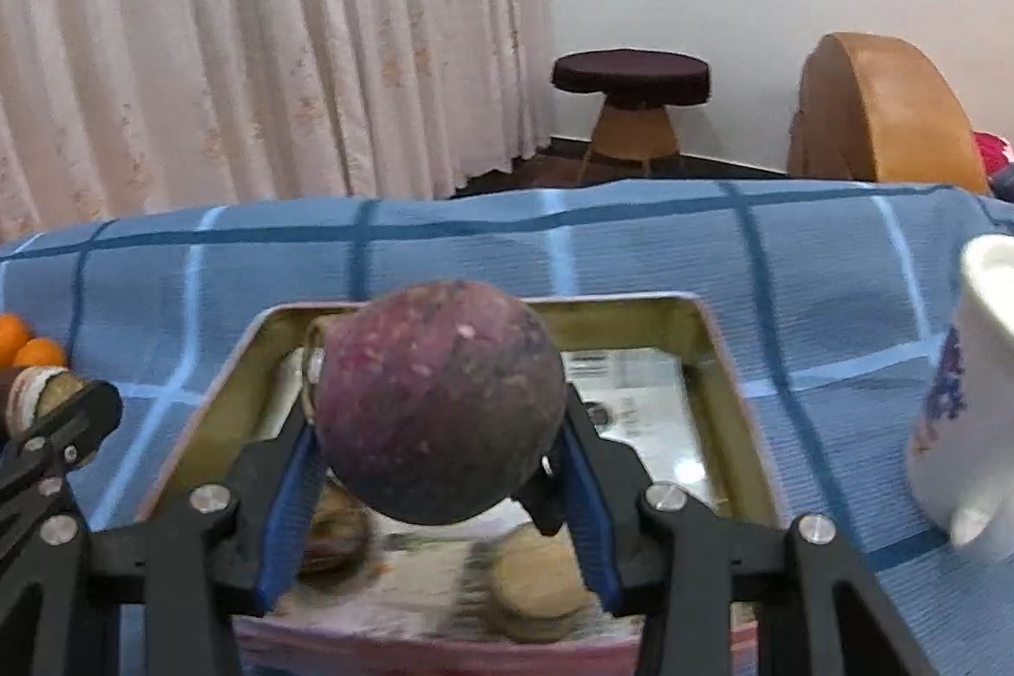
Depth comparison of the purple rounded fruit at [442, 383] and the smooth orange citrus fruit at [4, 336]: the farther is the smooth orange citrus fruit.
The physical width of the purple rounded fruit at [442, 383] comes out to 46mm.
